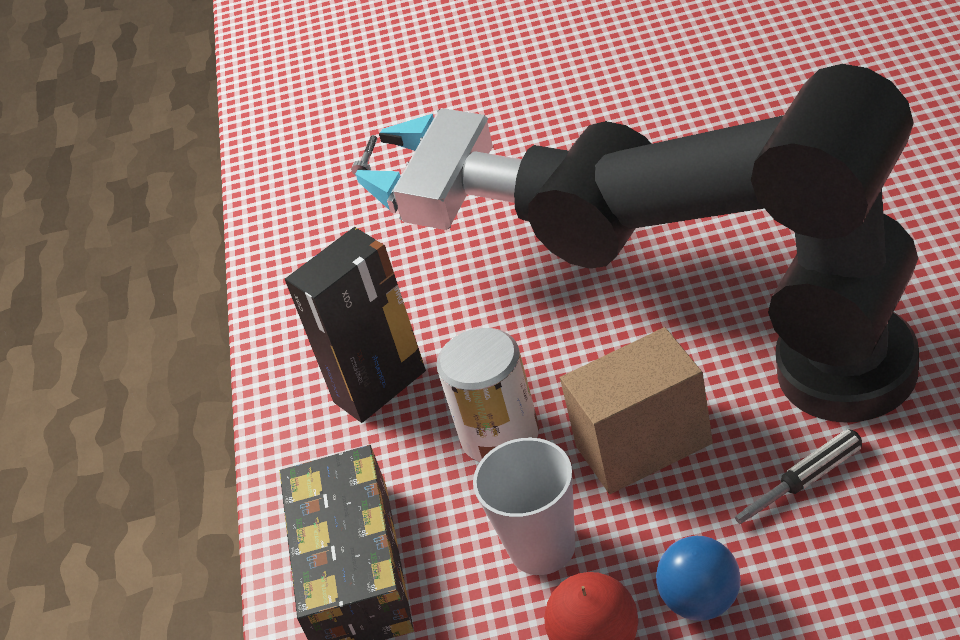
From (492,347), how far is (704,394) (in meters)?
0.188

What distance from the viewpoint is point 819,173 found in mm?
1145

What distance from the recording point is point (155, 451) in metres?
2.739

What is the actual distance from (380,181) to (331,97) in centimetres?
40.7

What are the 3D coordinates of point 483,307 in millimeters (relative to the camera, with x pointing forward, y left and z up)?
(1524, -4, 13)

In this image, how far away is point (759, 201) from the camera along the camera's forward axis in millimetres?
1199

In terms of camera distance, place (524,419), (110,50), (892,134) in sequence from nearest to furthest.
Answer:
(892,134), (524,419), (110,50)

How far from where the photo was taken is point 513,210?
1.620 meters

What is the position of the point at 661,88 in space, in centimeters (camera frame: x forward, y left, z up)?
(171.9, -20.7, 26.4)

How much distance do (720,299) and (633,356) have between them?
198 millimetres

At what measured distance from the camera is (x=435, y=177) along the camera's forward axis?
1440mm

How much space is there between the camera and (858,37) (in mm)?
1714

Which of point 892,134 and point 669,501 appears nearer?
point 892,134

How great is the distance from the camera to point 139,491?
2.678 metres

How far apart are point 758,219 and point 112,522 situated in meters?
1.510

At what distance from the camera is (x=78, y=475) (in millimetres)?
2735
